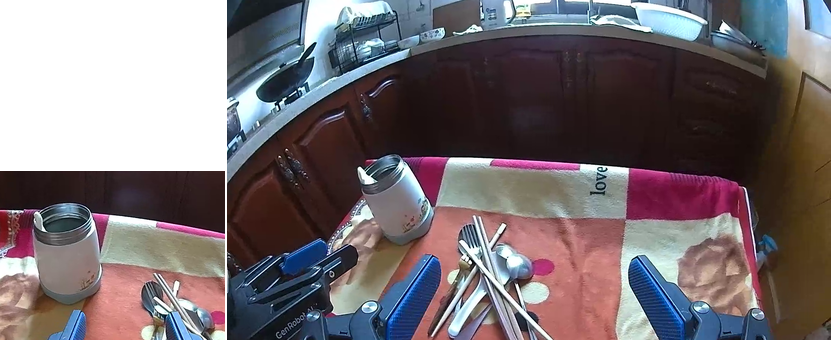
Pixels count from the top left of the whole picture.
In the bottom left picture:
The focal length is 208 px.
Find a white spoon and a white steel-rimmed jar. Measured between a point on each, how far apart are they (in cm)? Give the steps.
White spoon: pixel (39, 220), depth ≈ 24.2 cm
White steel-rimmed jar: pixel (67, 252), depth ≈ 25.6 cm
Difference in the image plane ≈ 5.3 cm
Depth difference = 25.6 - 24.2 = 1.4 cm
Total distance = √(difference in the image plane² + depth difference²) = √(5.3² + 1.4²) = 5.5 cm
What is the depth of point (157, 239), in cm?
39.1
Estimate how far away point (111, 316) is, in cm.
30.9
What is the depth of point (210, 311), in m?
0.326
